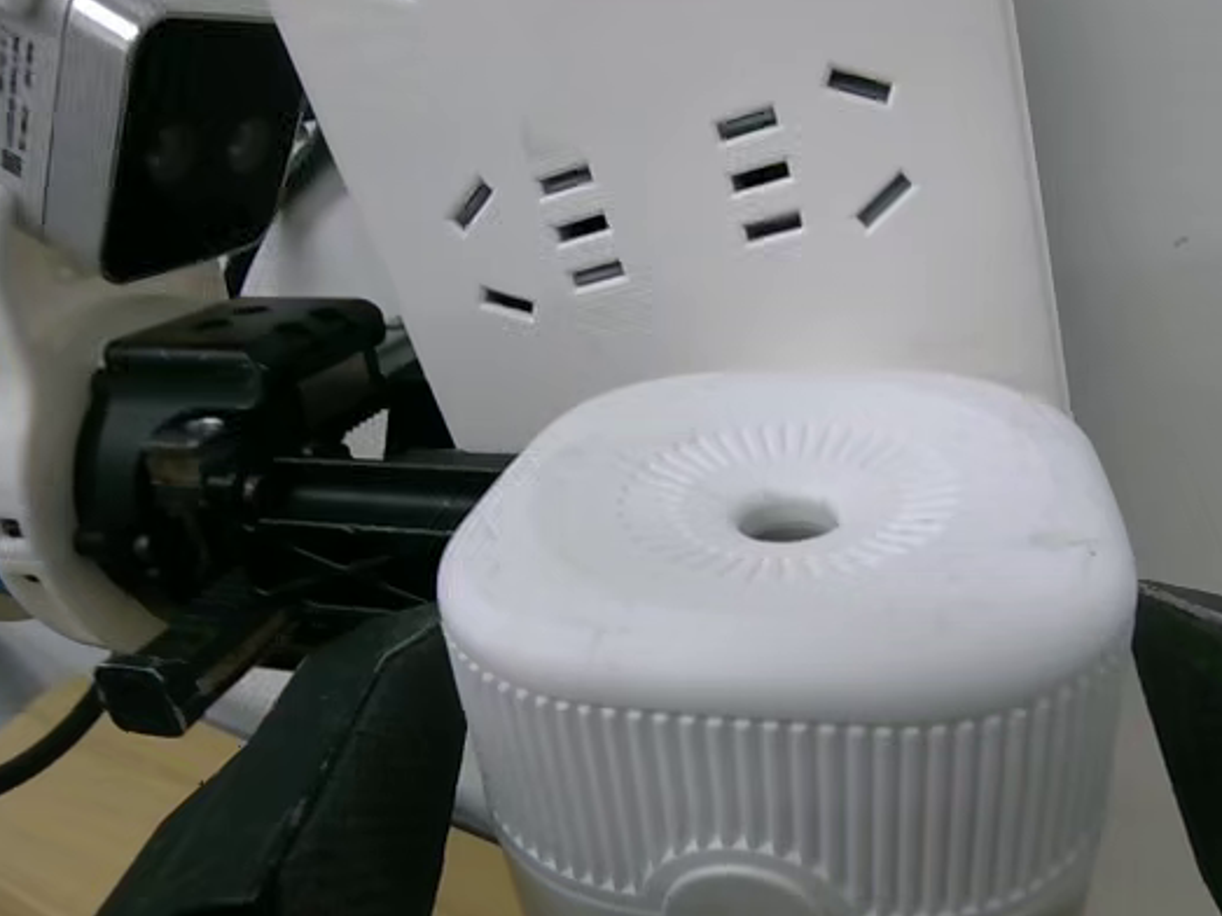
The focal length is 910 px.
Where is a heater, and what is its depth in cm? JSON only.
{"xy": [786, 667], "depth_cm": 6.5}
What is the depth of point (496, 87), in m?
0.105
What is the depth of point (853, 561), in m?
0.073
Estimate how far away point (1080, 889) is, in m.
0.077
